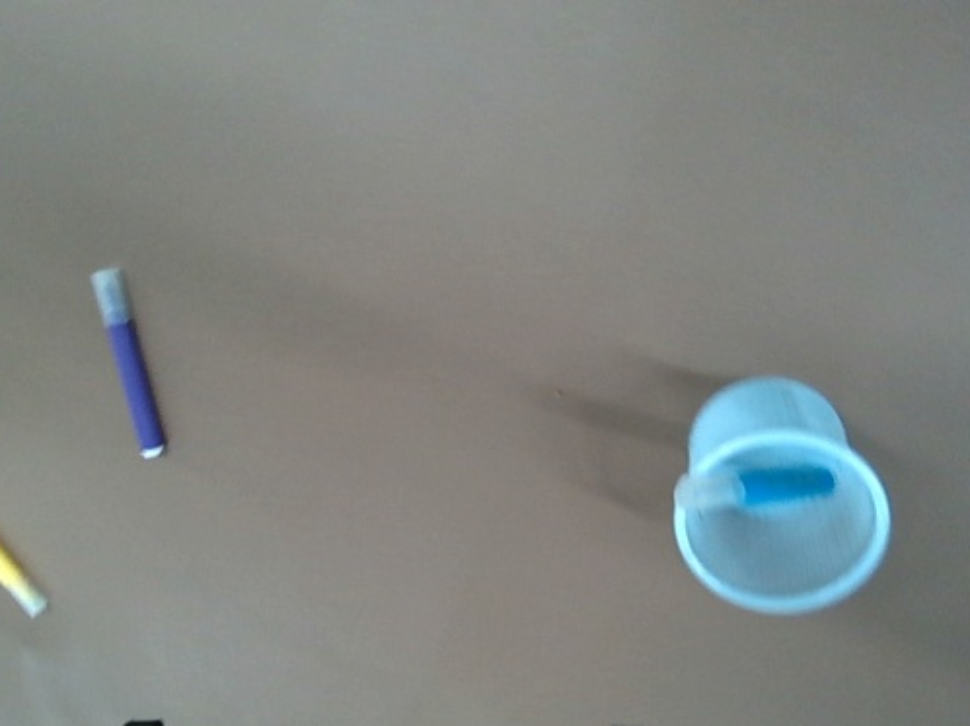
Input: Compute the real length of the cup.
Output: 12.5 cm
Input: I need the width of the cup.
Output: 8.6 cm
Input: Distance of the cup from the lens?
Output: 38.3 cm
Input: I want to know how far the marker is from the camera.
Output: 37.6 cm
